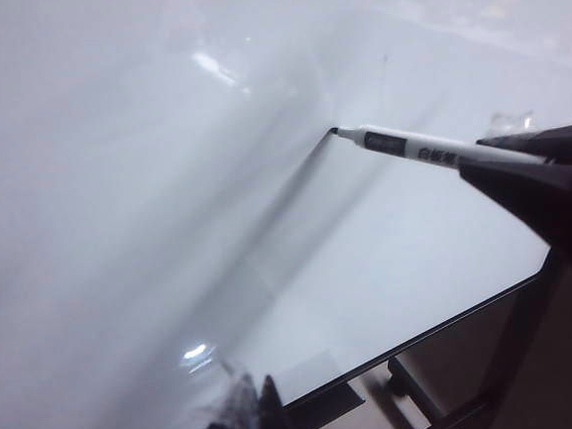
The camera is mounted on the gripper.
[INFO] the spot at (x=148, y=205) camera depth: 26.8 centimeters
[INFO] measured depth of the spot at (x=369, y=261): 40.6 centimeters
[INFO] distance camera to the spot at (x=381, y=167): 34.5 centimeters
